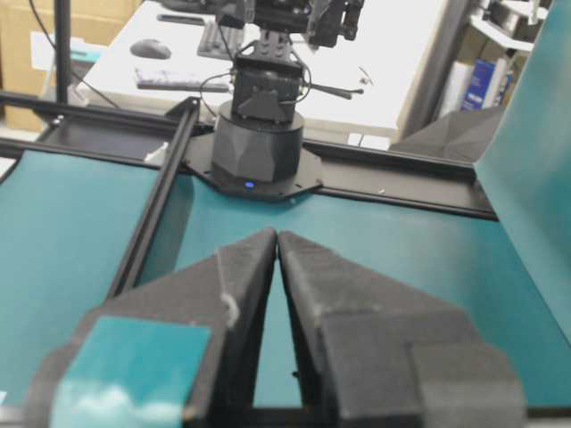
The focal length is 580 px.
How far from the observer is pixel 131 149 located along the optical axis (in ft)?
2.960

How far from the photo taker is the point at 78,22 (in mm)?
2492

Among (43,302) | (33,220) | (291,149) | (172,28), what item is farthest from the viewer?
(172,28)

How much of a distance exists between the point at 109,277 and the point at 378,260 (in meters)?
0.320

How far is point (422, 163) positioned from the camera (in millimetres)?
1002

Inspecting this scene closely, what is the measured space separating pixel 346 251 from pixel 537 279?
0.251 meters

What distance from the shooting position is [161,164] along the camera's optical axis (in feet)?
2.731

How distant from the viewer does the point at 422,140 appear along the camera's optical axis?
2636 mm

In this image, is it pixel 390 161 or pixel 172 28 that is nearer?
pixel 390 161

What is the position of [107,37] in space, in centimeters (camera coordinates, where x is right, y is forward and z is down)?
(-76.3, 253.8, -81.3)

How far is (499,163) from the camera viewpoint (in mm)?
952

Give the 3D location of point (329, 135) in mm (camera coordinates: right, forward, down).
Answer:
(121, 1463, -218)

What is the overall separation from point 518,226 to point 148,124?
61.0 centimetres

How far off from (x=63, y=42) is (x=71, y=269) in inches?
20.29

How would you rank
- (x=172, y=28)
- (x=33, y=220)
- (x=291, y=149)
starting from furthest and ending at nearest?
(x=172, y=28) > (x=291, y=149) > (x=33, y=220)

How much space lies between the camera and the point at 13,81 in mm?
2653

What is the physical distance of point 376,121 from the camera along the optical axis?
1.491 m

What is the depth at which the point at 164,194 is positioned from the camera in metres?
0.707

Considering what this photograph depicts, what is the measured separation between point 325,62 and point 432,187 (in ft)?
3.320

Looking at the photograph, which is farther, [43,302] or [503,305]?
[503,305]

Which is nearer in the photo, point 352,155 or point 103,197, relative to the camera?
point 103,197

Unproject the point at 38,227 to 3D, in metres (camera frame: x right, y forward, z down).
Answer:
(-0.273, 0.651, 0.006)

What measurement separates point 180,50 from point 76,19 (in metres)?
1.100
